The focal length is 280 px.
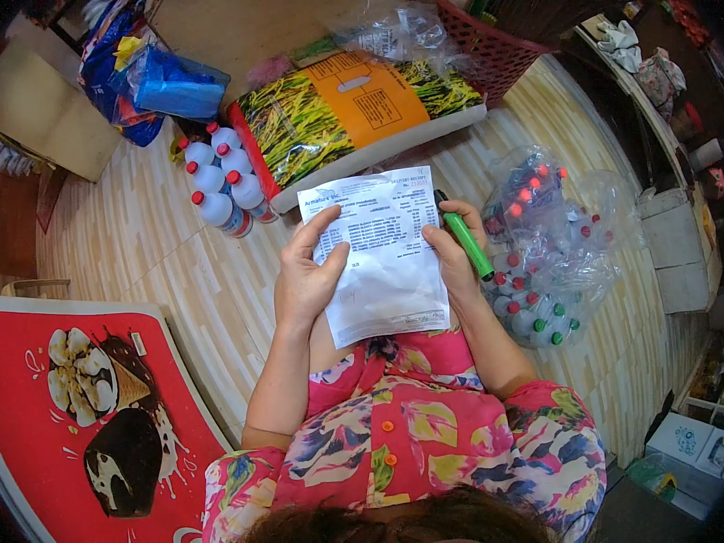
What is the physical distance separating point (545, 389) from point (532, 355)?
58.2 cm

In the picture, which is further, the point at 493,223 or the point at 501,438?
the point at 493,223

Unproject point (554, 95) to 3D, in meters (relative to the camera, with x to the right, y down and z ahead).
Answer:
(0.869, -0.787, 0.826)

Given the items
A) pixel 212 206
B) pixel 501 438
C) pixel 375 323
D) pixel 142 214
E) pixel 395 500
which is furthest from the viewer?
pixel 142 214

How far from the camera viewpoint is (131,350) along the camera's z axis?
0.486m

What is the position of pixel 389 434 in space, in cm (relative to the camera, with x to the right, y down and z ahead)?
(2.9, 17.1, 25.5)

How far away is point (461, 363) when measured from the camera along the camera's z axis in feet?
1.253

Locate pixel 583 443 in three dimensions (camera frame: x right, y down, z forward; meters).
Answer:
(0.210, 0.162, 0.159)

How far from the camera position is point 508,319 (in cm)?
65.1

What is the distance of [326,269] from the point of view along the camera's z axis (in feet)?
0.991

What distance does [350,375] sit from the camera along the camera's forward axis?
1.268 feet

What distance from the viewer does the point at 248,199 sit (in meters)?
0.597

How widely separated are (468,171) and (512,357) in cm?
63.7

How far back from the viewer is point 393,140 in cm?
59.4

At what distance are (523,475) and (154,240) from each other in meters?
1.113

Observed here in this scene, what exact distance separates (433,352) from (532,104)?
1.083 meters

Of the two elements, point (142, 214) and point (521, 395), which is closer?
point (521, 395)

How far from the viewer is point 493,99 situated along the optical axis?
73.0 centimetres

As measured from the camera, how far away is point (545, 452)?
169mm

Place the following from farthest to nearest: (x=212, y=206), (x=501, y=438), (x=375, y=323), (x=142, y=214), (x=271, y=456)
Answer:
(x=142, y=214) → (x=212, y=206) → (x=375, y=323) → (x=271, y=456) → (x=501, y=438)

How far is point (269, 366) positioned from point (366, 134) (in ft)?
1.618

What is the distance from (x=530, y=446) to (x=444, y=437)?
0.299ft
